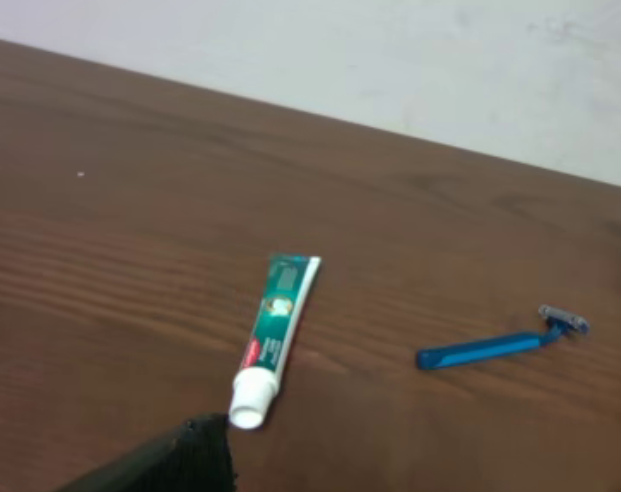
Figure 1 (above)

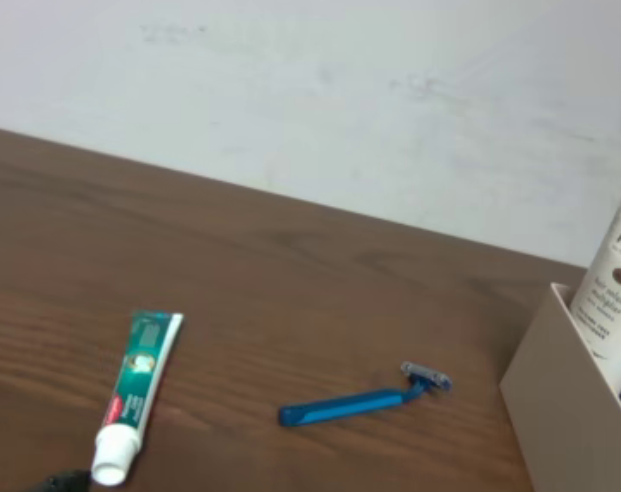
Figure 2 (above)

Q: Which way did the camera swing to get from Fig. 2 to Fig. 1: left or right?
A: left
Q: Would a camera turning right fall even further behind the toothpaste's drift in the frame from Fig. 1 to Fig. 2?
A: yes
